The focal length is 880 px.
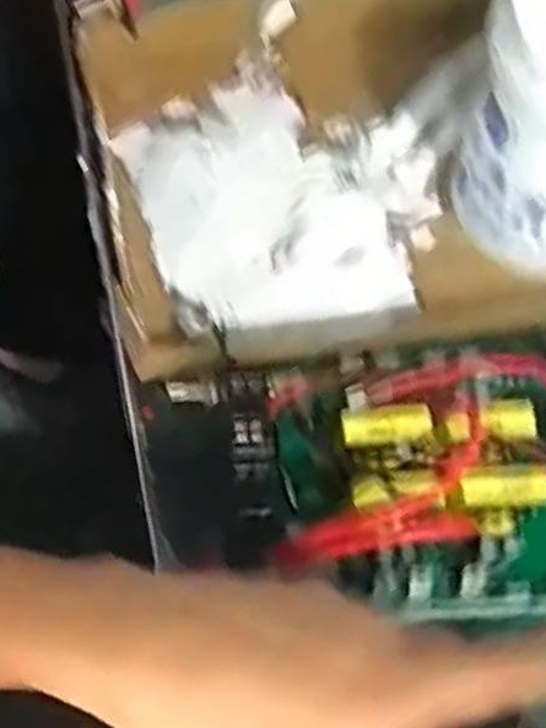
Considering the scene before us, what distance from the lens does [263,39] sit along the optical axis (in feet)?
1.843

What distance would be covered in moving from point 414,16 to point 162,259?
22.4 centimetres

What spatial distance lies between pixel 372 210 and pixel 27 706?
0.387 m

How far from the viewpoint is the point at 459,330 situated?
18.68 inches

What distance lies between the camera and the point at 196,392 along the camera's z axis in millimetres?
432

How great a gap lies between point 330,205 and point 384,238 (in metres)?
0.036

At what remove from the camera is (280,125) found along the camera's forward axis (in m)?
0.541

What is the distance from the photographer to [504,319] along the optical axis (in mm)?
482

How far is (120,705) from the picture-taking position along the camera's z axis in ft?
0.803

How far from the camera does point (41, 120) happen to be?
1.215m

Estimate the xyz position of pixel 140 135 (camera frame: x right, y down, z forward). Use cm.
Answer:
(-7.8, -12.8, 52.5)

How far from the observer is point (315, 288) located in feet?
1.581

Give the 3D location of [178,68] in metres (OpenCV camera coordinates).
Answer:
(-0.058, -0.169, 0.542)

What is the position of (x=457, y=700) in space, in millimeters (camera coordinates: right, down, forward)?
(58, 108, 274)

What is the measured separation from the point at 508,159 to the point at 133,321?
195 mm

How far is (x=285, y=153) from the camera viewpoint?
0.529 m
